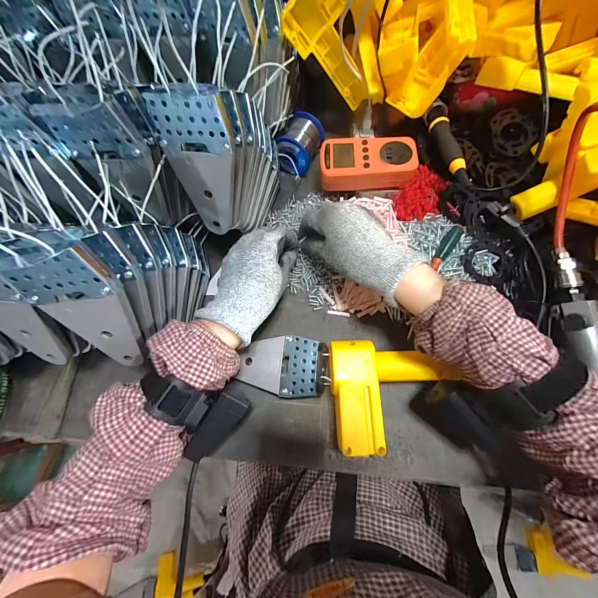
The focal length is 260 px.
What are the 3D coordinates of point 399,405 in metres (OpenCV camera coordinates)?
(0.120, 0.127, 0.311)

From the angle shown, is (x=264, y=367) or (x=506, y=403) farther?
(x=264, y=367)

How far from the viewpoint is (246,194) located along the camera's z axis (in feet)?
1.039

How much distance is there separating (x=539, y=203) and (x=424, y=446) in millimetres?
321

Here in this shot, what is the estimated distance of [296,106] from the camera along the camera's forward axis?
447 mm

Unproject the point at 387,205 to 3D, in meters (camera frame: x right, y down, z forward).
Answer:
(0.126, -0.134, 0.373)

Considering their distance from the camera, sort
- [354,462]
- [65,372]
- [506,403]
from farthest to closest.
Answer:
[65,372] → [354,462] → [506,403]

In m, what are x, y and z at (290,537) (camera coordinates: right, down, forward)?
(-0.013, 0.347, 0.380)

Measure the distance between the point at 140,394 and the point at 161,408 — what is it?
0.023 metres

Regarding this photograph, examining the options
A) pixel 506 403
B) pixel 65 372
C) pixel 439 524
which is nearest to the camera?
pixel 506 403

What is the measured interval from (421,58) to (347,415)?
0.444 metres

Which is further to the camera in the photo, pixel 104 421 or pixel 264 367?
pixel 264 367

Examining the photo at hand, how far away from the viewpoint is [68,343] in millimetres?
267

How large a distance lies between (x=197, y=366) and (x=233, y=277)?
9.5 cm

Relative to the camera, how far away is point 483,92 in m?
0.371

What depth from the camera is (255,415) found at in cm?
31.1

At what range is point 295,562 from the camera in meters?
0.346

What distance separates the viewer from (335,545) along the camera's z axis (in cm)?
34.0

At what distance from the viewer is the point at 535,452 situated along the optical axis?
0.213m

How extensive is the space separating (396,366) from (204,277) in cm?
26.6

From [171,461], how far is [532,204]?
1.605 ft

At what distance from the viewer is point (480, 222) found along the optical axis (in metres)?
0.352

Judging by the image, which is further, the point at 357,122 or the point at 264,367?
the point at 357,122
